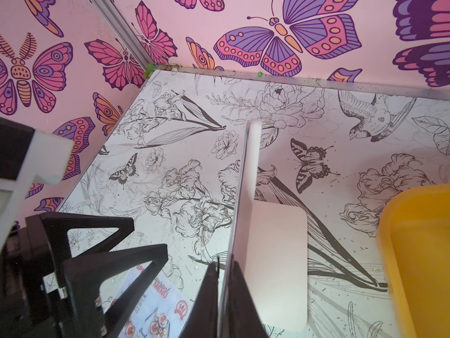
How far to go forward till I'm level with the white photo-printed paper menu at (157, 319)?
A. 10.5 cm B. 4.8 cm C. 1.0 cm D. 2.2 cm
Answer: A.
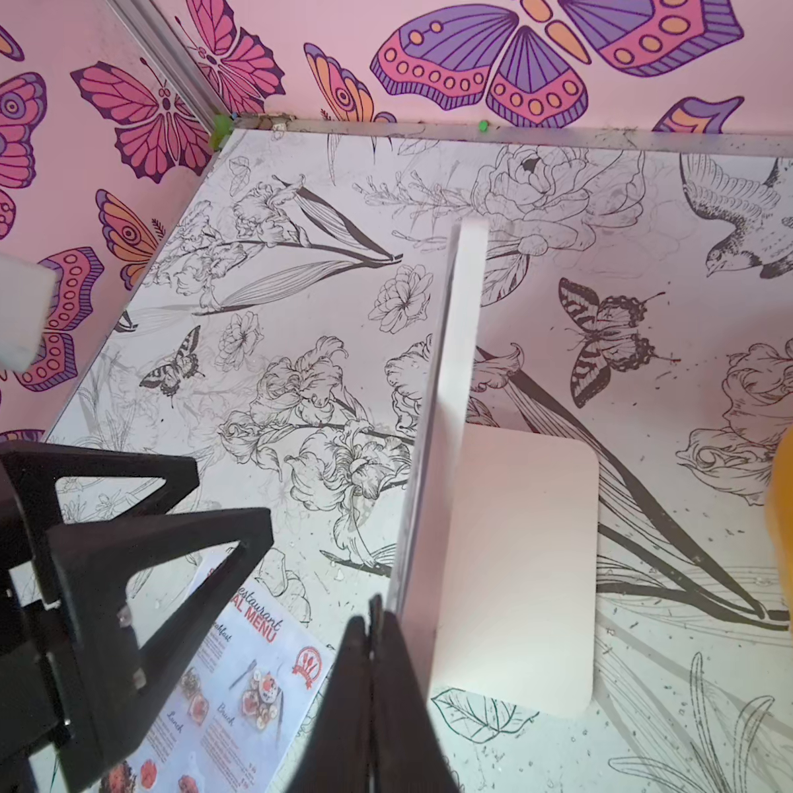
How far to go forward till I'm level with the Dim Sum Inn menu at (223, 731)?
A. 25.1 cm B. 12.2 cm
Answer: B.
